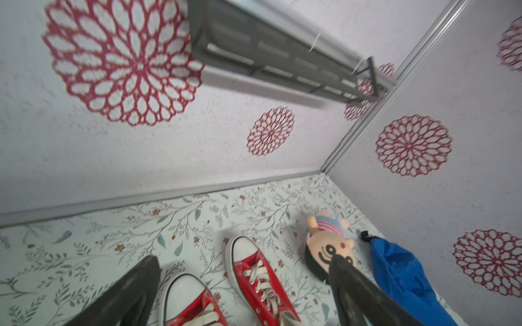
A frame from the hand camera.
How far is the shoes at (260, 279) displaced vertically from the end effector's aim, in the end effector frame? No need to be exact. Write numbers in words. twenty-six centimetres down
With respect to the gripper, is the shoes at (260, 279) located on the left or on the right? right
By how much should the gripper move forward to bring its tips level with the shoes at (260, 279)? No need to be exact. Write numbers in words. sixteen centimetres
